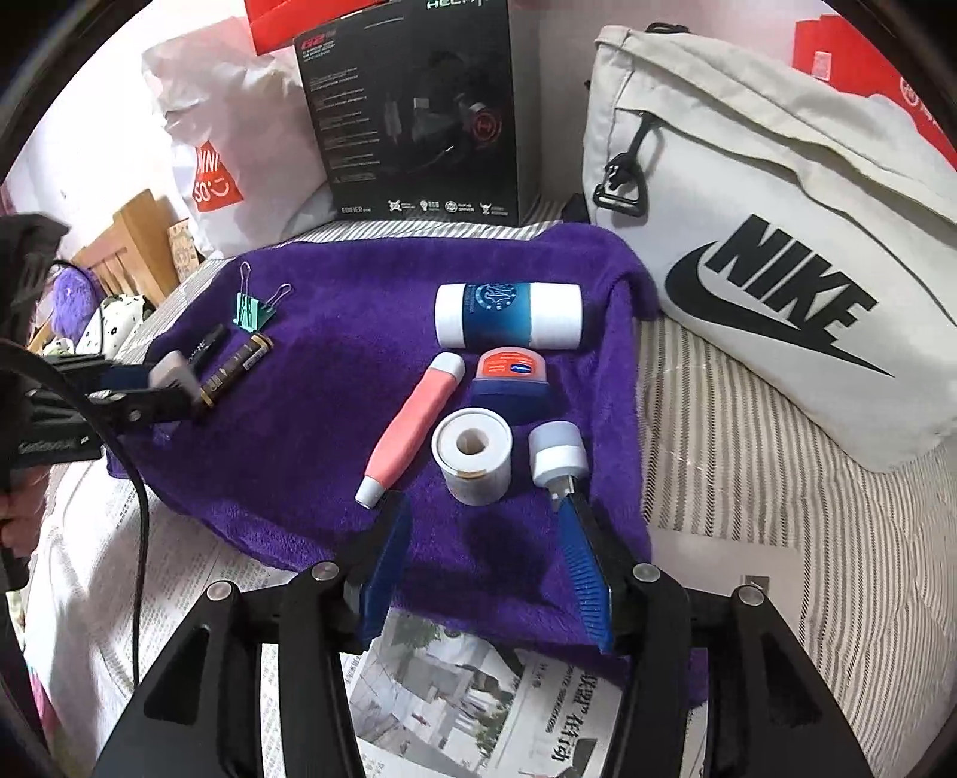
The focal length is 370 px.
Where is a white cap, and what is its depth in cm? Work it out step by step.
Position in the image: (450, 333)
Opposite edges: (449, 348), (450, 284)
Size in pixels = sqrt((450 - 449)**2 + (348 - 284)**2) = 64 px
Actual size ~ 3.4 cm
Distance from the camera = focal length * actual size / size in pixels = 370 * 3.4 / 64 = 19.7 cm
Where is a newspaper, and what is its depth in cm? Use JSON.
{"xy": [440, 701], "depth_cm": 10.7}
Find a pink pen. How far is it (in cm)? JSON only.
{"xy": [407, 430], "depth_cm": 16.3}
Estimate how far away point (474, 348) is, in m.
0.195
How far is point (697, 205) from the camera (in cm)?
15.1
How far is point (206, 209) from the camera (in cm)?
27.5
